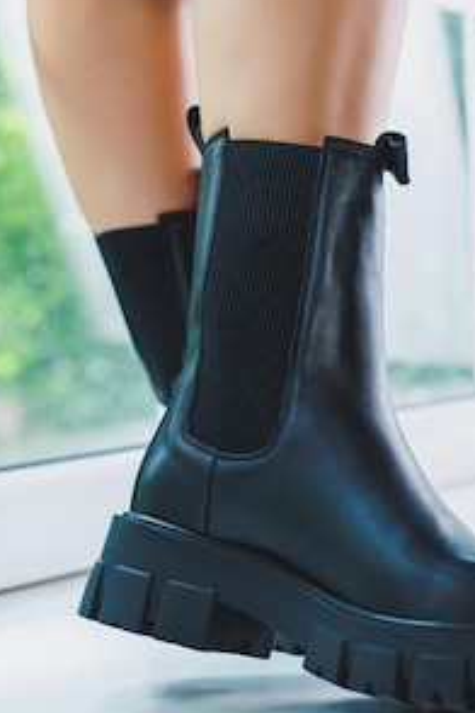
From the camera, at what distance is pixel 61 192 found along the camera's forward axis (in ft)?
7.76

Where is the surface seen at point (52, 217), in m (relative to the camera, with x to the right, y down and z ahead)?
(-0.30, -0.23, 2.46)

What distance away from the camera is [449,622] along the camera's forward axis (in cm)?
69

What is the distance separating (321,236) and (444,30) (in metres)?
1.24

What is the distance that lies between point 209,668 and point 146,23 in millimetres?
401

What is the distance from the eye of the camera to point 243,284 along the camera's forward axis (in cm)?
78

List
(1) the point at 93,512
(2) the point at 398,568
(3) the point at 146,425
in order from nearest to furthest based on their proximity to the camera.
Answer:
(2) the point at 398,568
(1) the point at 93,512
(3) the point at 146,425

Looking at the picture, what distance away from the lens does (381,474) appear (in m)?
0.74

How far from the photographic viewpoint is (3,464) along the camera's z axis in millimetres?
1254

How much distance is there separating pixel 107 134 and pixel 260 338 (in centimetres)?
23

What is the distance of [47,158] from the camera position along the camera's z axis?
2.25 metres

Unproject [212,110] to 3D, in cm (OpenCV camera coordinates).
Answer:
(-1, -13, 80)

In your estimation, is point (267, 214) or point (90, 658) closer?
point (267, 214)

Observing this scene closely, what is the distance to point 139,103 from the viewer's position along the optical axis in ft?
3.09

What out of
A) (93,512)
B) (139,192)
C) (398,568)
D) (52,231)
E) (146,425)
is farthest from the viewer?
(52,231)

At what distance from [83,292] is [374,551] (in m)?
1.80

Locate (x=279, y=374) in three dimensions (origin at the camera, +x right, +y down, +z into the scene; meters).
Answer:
(0.02, 0.01, 0.77)

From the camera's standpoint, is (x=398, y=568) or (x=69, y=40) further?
(x=69, y=40)

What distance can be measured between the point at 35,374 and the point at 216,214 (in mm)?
1536

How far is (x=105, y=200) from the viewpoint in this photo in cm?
95

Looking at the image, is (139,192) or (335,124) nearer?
(335,124)

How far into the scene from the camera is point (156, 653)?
954 mm

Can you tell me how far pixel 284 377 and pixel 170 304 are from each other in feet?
0.57
